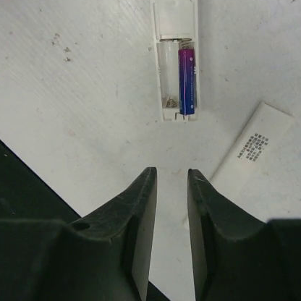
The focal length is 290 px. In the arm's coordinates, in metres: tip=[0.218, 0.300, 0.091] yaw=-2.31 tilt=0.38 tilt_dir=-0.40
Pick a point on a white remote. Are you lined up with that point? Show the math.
White remote: pixel (174, 9)
Going straight down, the gripper lands at: (183, 120)
Offset right in the image: about -0.006 m
Offset up in the image: about 0.074 m
Image right, in the arm's axes = (cos(yaw), sin(yaw)) = (cos(-2.31), sin(-2.31)) = (-0.674, -0.739)
Image up, in the arm's axes = (-sin(yaw), cos(yaw)) = (0.739, -0.674)
Move = offset right * image right + offset up * image up = -0.006 * (-0.674, -0.739) + 0.074 * (0.739, -0.674) = (0.059, -0.045) m
Goal = tip + move = (0.218, 0.300) + (0.059, -0.045) = (0.277, 0.255) m
Distance to move = sqrt(0.059^2 + (-0.045)^2) = 0.074 m
Lined up (within 0.02 m)? 0.074 >= 0.02, so no
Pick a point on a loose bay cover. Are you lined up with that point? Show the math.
Loose bay cover: pixel (254, 143)
Going straight down, the gripper lands at: (183, 120)
Offset right in the image: about 0.056 m
Offset up in the image: about -0.024 m
Image right, in the arm's axes = (cos(yaw), sin(yaw)) = (cos(-2.31), sin(-2.31)) = (-0.674, -0.739)
Image up, in the arm's axes = (-sin(yaw), cos(yaw)) = (0.739, -0.674)
Move = offset right * image right + offset up * image up = 0.056 * (-0.674, -0.739) + (-0.024) * (0.739, -0.674) = (-0.055, -0.025) m
Goal = tip + move = (0.218, 0.300) + (-0.055, -0.025) = (0.163, 0.275) m
Distance to move = sqrt((-0.055)^2 + (-0.025)^2) = 0.060 m
Lined up (within 0.02 m)? 0.060 >= 0.02, so no
